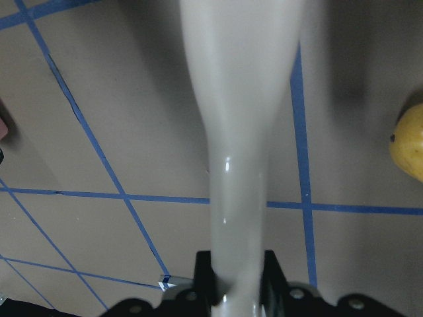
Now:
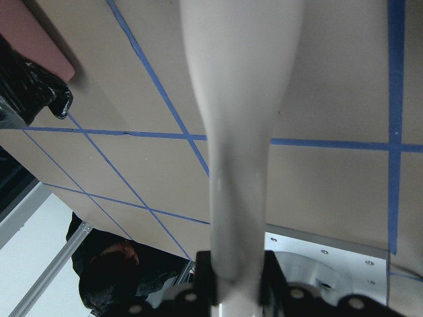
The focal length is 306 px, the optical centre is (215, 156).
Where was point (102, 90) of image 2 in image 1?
[37, 150]
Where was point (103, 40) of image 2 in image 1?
[43, 105]
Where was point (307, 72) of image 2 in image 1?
hidden
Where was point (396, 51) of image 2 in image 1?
[300, 132]
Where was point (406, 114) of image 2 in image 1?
[312, 180]
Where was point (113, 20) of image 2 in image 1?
[56, 88]
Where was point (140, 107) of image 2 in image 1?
[76, 168]
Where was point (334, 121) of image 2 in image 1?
hidden
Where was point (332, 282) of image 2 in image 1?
out of view
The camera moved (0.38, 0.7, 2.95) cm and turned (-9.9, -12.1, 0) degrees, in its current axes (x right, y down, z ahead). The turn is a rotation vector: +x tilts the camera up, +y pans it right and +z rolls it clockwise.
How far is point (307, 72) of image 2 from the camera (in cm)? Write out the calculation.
Match in image 1: hidden, so can't triangulate
Depth: about 25.6 cm
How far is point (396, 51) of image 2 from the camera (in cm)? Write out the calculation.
Match in image 1: (300, 132)
Lens distortion: small
With the camera's turn undone = (300, 132) rotated by (9.9, 12.1, 0) degrees = (379, 73)
Parallax in y = 73 - 51 = 22 px
Pixels from centre = 73 - 156 = -83 px
Depth = (focal length * move down - pixels from centre * move ahead) / parallax = (306 * 0.7 - (-83) * 2.95) / 22 = (214.2 - (-244.85)) / 22 = 459.05 / 22 = 20.9 cm
